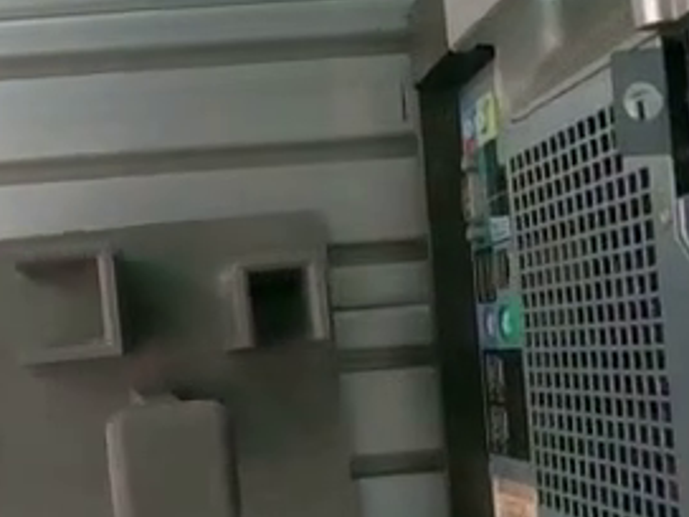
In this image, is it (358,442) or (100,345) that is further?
(358,442)

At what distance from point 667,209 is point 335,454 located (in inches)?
6.58

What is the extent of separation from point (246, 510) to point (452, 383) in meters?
0.086

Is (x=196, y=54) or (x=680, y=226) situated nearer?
(x=680, y=226)

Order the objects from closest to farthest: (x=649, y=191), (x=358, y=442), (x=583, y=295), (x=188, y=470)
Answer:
(x=188, y=470), (x=649, y=191), (x=583, y=295), (x=358, y=442)

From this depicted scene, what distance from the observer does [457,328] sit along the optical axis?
1.216ft

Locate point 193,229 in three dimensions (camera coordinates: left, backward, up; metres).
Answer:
(0.055, -0.365, 0.011)

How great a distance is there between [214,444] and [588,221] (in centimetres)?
12.3

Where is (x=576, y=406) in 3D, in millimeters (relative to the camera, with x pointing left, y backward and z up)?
(-65, -300, -43)

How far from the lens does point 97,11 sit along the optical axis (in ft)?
1.224

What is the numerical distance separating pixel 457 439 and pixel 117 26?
196mm

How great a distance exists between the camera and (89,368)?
13.81 inches

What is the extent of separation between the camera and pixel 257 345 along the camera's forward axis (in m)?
0.362

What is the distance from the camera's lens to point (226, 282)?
34.5 cm

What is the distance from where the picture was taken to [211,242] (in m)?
0.366

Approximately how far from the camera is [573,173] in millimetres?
293

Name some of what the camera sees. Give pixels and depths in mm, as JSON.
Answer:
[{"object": "metal computer case", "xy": [594, 328], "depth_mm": 287}]

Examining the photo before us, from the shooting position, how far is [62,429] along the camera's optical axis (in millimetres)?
347
